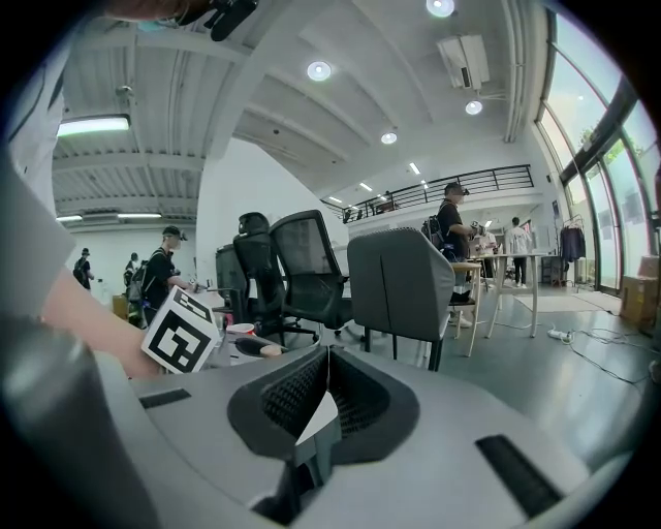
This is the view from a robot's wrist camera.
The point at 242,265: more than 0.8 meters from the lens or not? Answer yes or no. yes
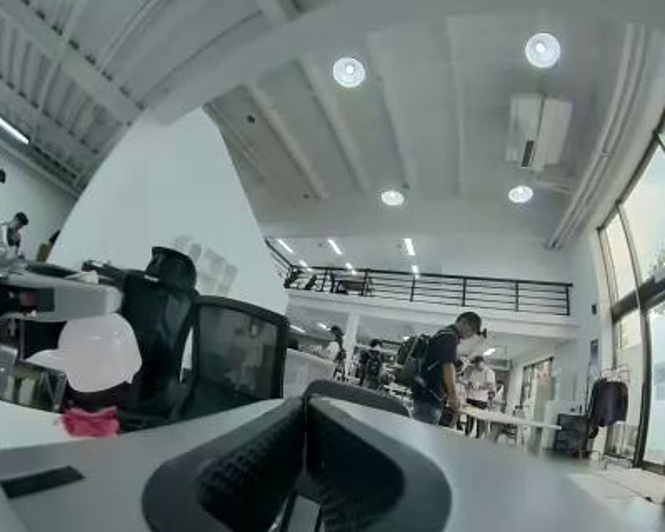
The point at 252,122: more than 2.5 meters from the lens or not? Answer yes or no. yes
